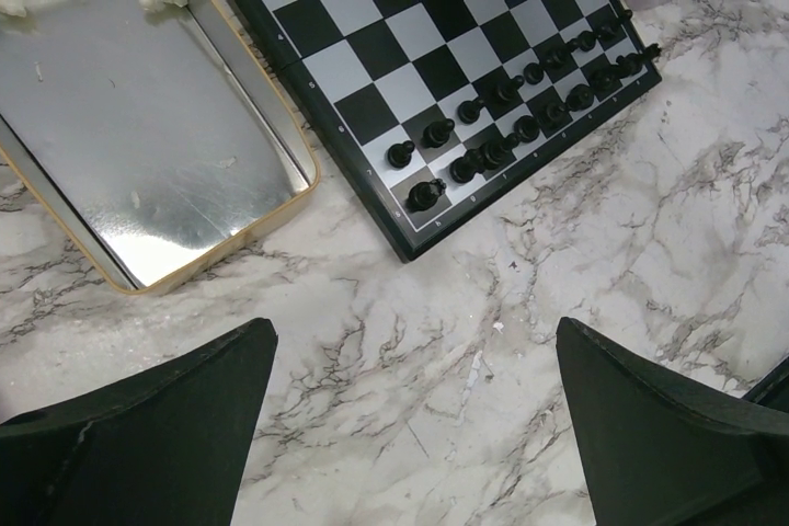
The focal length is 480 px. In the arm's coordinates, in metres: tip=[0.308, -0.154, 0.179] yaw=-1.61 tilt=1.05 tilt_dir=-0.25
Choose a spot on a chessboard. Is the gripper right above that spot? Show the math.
Chessboard: pixel (450, 90)
Going straight down, the gripper lands at: (330, 333)
Offset right in the image: about 0.073 m
Offset up in the image: about 0.166 m
Image right, in the arm's axes = (cos(yaw), sin(yaw)) = (cos(-1.61), sin(-1.61)) = (-0.039, -0.999)
Image up, in the arm's axes = (-sin(yaw), cos(yaw)) = (0.999, -0.039)
Move = offset right * image right + offset up * image up = 0.073 * (-0.039, -0.999) + 0.166 * (0.999, -0.039) = (0.163, -0.079) m
Target = tip + move = (0.308, -0.154) + (0.163, -0.079) = (0.471, -0.233) m
Distance to move = sqrt(0.163^2 + (-0.079)^2) = 0.181 m
Lined up (within 0.02 m)? 0.181 >= 0.02, so no
